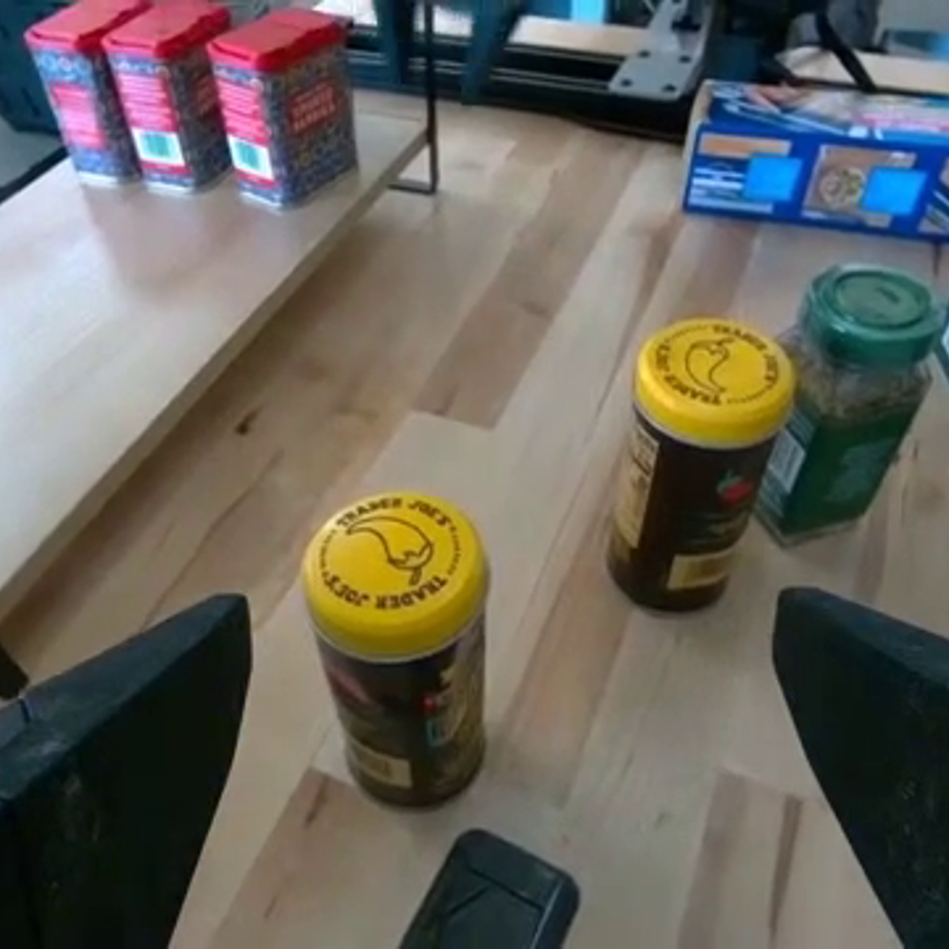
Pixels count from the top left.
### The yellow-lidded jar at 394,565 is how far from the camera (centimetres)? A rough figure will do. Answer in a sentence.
The yellow-lidded jar at 394,565 has a depth from the camera of 22 cm.

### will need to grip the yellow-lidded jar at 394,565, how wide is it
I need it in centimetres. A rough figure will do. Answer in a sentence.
From the image, the width of the yellow-lidded jar at 394,565 is estimated at 4 cm.

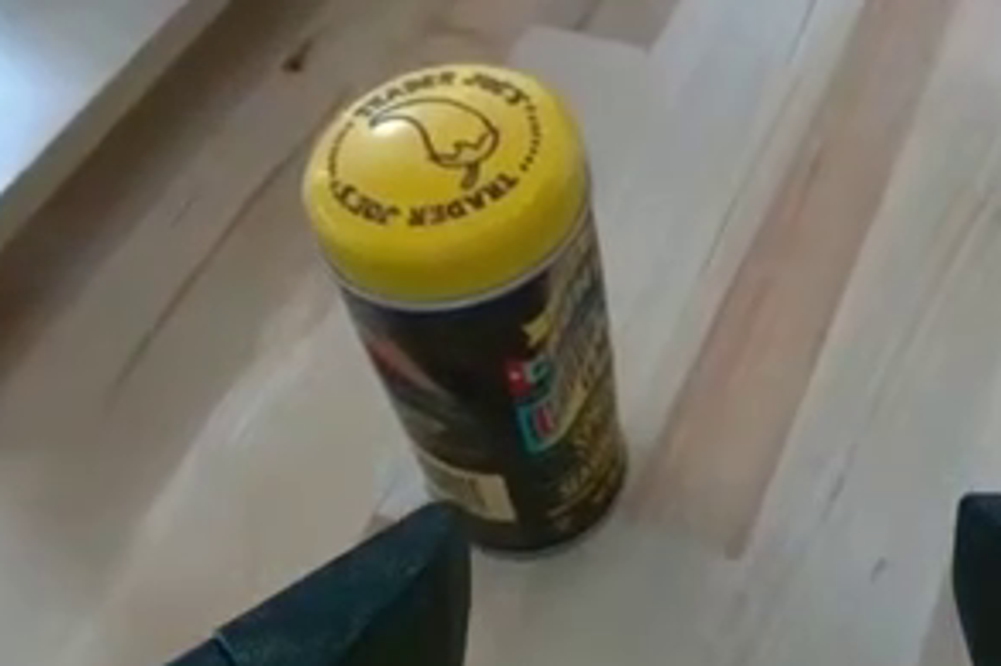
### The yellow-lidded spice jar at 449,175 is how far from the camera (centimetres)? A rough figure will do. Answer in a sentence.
The yellow-lidded spice jar at 449,175 has a depth from the camera of 18 cm.

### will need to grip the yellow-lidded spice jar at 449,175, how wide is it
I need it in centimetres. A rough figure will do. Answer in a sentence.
From the image, the width of the yellow-lidded spice jar at 449,175 is estimated at 4 cm.

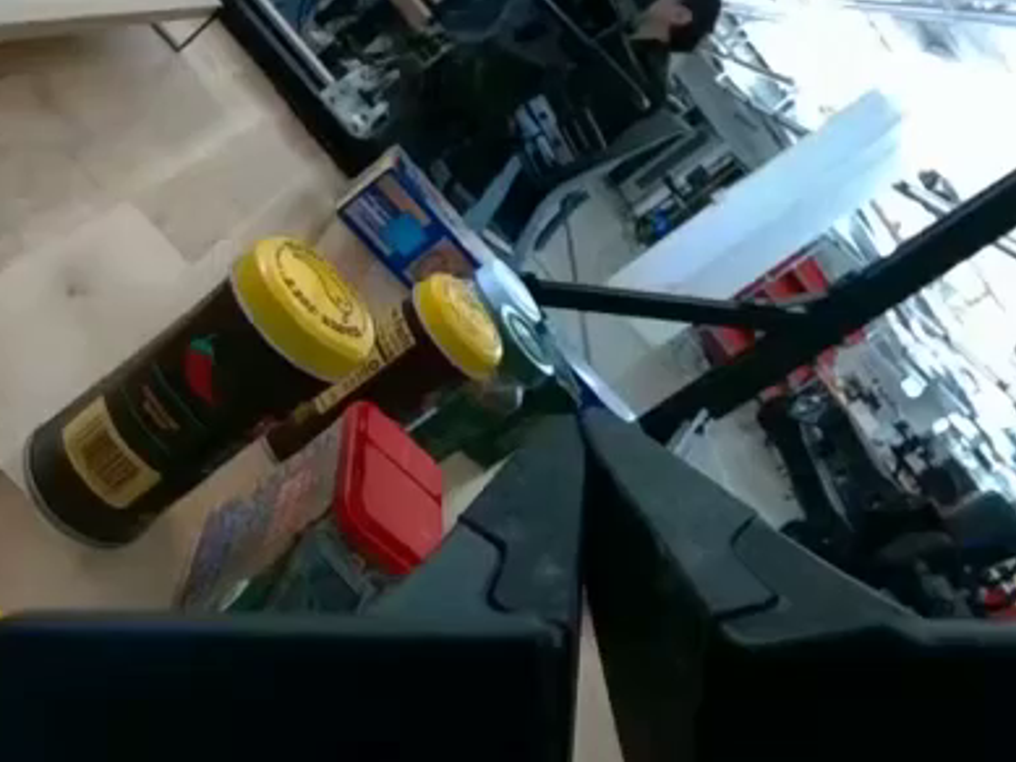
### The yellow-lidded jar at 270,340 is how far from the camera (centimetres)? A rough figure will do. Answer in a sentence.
The yellow-lidded jar at 270,340 has a depth from the camera of 24 cm.

